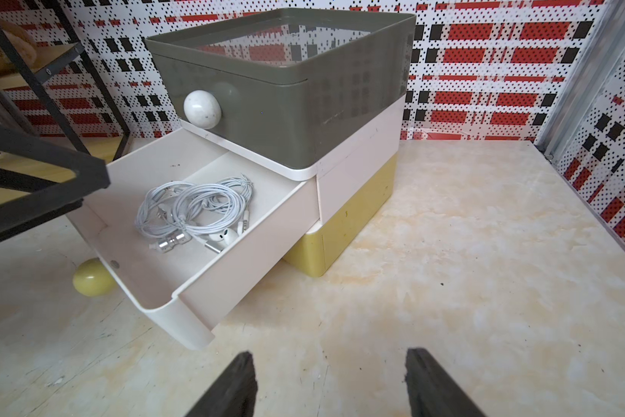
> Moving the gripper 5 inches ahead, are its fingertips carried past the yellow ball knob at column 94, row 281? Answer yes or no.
Yes
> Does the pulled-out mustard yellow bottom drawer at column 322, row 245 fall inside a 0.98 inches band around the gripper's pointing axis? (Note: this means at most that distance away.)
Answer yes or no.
No
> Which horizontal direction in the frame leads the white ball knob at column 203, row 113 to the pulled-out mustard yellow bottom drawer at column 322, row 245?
Right
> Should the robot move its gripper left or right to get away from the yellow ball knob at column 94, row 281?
Right
